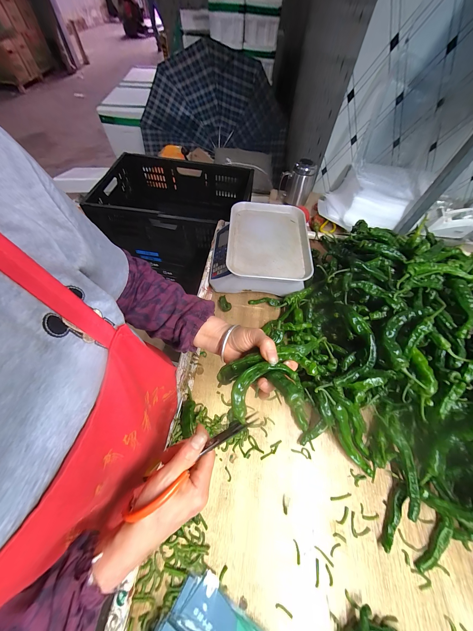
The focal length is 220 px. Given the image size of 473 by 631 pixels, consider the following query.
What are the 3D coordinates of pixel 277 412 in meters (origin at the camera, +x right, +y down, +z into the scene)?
(0.090, 0.214, 0.476)

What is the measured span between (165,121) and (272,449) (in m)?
2.180

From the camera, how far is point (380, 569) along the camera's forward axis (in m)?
0.367

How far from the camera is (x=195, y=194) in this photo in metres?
1.116

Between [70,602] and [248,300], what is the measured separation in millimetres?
551

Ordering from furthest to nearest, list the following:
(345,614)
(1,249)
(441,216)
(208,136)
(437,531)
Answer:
1. (208,136)
2. (441,216)
3. (437,531)
4. (345,614)
5. (1,249)

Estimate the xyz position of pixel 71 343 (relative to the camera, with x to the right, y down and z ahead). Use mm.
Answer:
(-138, 23, 181)

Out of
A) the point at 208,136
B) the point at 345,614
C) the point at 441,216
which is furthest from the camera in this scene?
the point at 208,136

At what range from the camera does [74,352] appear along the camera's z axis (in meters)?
0.181

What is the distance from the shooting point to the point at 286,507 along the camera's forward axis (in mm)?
397

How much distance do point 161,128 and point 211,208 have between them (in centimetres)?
109.5

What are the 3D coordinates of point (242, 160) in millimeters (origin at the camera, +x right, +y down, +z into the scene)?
(36, -871, 1217)

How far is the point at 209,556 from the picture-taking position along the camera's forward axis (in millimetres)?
363

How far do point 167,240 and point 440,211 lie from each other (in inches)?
36.93

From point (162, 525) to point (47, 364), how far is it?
0.200 meters

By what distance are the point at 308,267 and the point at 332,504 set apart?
49.4cm

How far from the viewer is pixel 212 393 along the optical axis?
49.3cm

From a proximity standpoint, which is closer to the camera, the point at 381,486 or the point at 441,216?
the point at 381,486

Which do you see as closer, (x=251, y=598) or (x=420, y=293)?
(x=251, y=598)

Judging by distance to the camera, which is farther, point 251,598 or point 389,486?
point 389,486

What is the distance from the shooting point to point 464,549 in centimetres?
37.9

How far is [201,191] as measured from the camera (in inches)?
43.16

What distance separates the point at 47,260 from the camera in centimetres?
16.8
